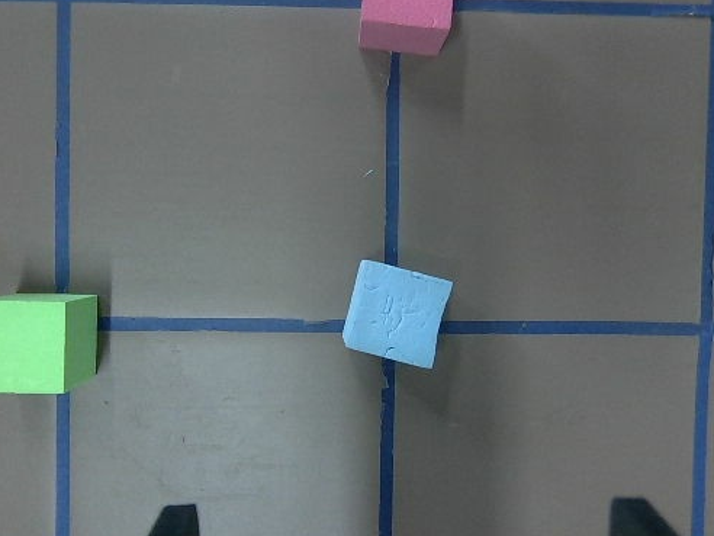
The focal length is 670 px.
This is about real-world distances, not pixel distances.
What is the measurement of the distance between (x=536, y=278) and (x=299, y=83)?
8.94 inches

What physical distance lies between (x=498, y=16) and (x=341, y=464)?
1.153ft

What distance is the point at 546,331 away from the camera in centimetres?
50.7

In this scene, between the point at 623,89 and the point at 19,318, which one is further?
the point at 623,89

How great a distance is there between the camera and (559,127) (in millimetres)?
504

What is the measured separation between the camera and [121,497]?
1.622ft

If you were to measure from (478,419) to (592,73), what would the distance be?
0.271 meters

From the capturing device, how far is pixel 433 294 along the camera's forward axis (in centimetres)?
44.1

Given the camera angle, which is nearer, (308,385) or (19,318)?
(19,318)

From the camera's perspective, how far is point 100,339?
0.491 m

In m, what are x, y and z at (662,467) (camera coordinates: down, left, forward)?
(0.151, -0.232, 0.513)

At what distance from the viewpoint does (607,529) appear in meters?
0.512

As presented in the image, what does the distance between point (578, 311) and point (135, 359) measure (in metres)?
0.331

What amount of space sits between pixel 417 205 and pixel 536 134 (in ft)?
0.339

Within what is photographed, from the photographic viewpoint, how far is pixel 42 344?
429 millimetres

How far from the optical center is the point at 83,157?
48.8 centimetres

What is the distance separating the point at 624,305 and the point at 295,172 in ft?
0.874

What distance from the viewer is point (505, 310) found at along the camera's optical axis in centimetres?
50.5

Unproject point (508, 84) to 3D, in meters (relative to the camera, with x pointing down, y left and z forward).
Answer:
(-0.136, -0.112, 0.502)

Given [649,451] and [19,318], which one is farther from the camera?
[649,451]

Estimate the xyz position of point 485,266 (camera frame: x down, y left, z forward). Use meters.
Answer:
(-0.001, -0.096, 0.504)
